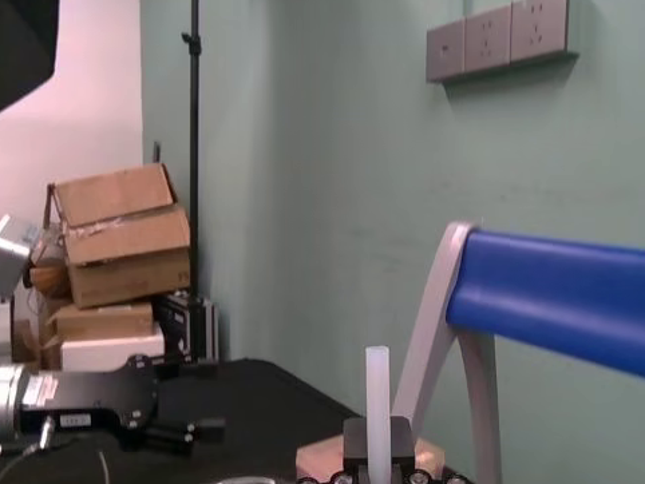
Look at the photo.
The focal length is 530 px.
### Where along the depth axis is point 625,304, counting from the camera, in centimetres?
28.1 cm.

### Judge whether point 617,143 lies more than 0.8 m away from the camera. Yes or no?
No.

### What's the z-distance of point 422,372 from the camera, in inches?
14.5 in.

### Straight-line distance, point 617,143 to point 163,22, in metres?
2.018 m.

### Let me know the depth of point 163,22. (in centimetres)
220.2 cm.

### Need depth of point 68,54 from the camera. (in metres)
2.373 m.

